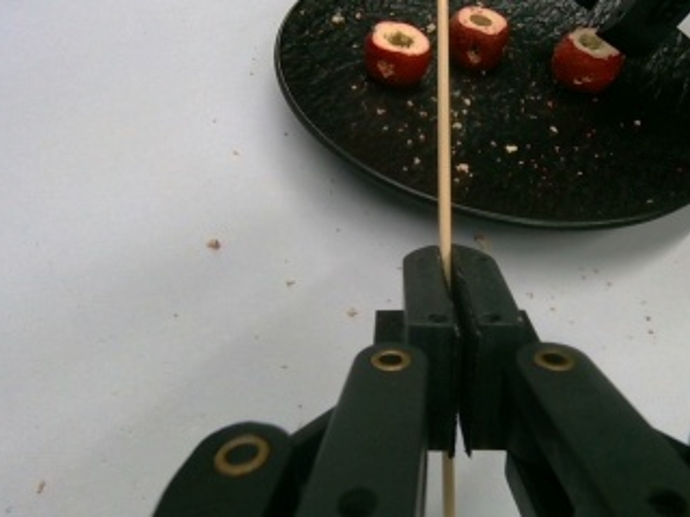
Q1. Would the centre of the photo get closer to the red hollowed fruit at pixel <589, 59> if the red hollowed fruit at pixel <589, 59> were nudged slightly leftward?
A1. yes

Q2. Scanning the photo from its right edge to its left, does the centre come after or before the black textured plate at pixel <572, 160>?
A2. after

